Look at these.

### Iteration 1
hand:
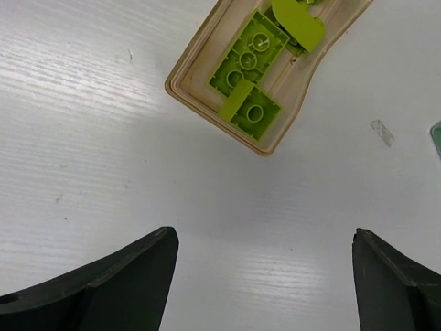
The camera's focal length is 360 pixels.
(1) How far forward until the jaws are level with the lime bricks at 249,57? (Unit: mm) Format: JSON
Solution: {"value_mm": 166}

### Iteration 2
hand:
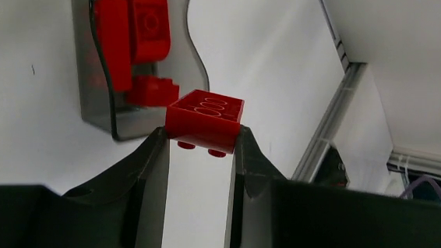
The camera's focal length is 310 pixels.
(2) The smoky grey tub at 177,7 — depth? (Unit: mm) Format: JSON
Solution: {"value_mm": 284}
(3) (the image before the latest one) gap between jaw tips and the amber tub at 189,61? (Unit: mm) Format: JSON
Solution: {"value_mm": 178}
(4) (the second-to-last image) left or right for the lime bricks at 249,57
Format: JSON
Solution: {"value": "left"}
